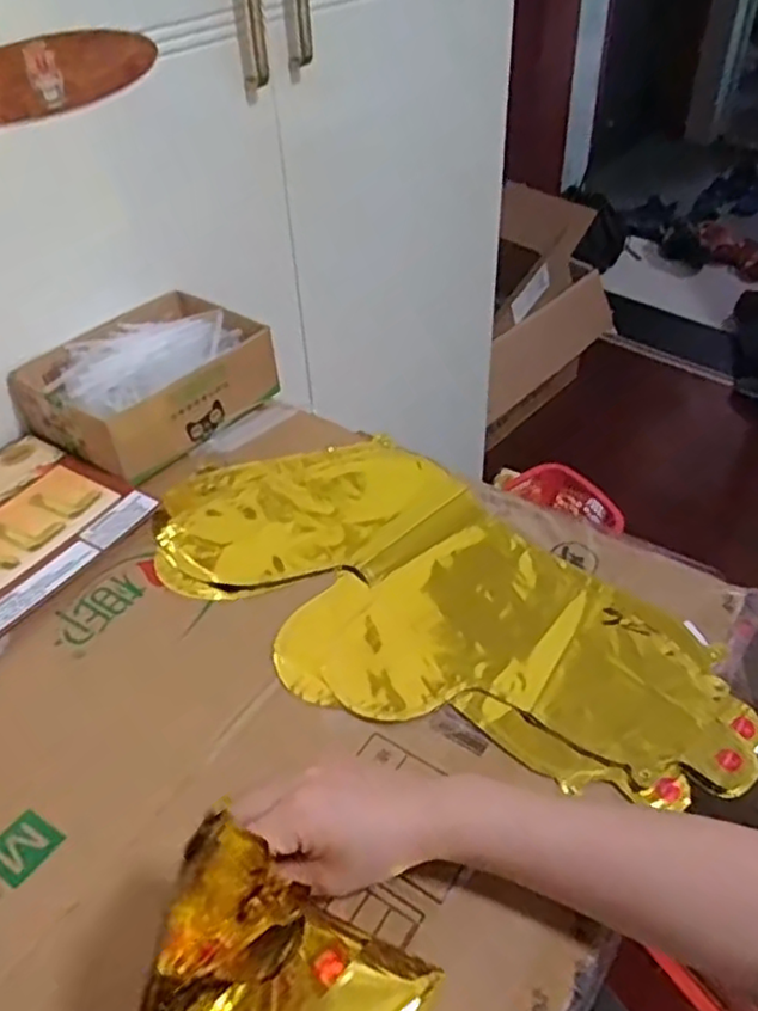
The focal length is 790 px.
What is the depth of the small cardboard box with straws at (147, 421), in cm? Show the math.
Endpoints: (43, 439), (267, 326)
Actual size: about 22.4 cm
Apparent size = sqrt((267 - 43)^2 + (439 - 326)^2) = 251 px
Distance = focal length * actual size / apparent size = 790 * 22.4 / 251 = 70.5 cm
